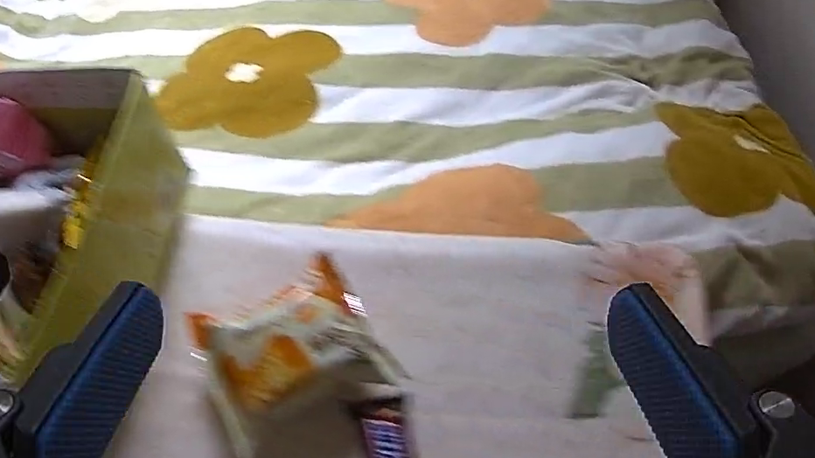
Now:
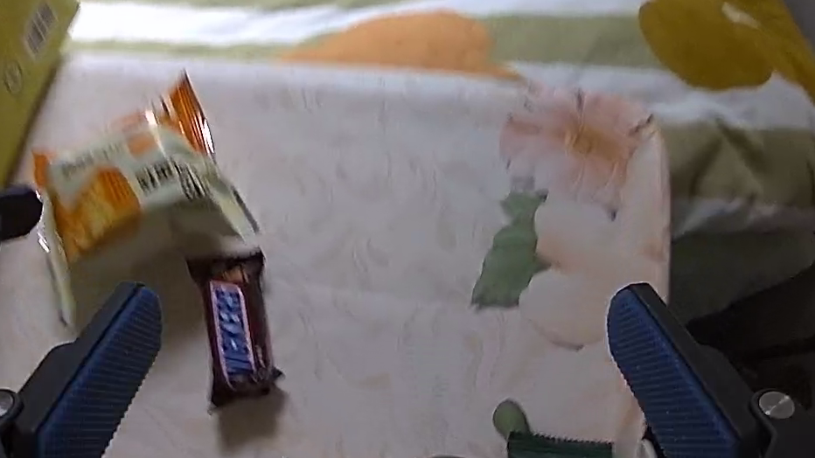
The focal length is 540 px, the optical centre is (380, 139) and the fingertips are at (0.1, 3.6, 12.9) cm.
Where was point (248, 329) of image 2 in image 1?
[404, 453]
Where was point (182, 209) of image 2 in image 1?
[346, 366]
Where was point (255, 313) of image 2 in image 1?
[408, 441]
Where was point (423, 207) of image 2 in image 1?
[526, 349]
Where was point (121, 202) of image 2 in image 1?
[297, 363]
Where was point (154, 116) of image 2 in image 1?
[308, 289]
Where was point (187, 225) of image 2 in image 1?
[344, 377]
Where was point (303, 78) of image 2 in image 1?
[412, 246]
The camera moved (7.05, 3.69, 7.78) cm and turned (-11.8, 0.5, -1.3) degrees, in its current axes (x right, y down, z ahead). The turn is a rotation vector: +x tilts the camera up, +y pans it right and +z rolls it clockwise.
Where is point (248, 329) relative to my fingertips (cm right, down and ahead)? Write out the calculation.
Same point in image 1: (404, 453)
Lens distortion: too large to triangulate
Depth ≈ 23.9 cm
Right of the camera ≈ -6.2 cm
Down from the camera ≈ 9.0 cm
From the fingertips = (right, down, depth) - fingertips = (-6.2, 9.0, 23.9) - (0.1, 3.6, 12.9) = (-6.3, 5.4, 11.0) cm
Would the fingertips close on that exact spot? no
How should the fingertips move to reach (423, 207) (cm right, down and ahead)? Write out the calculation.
Same point in image 1: (526, 349)
Lens distortion: too large to triangulate
Depth ≈ 28.1 cm
Right of the camera = (x - centre x) * depth / focal length = (423 - 380) * 28.1 / 540 = 2.2 cm
Down from the camera = (y - centre y) * depth / focal length = (207 - 139) * 28.1 / 540 = 3.5 cm
From the fingertips = (right, down, depth) - fingertips = (2.2, 3.5, 28.1) - (0.1, 3.6, 12.9) = (2.1, -0.1, 15.2) cm
Would the fingertips close on that exact spot? no
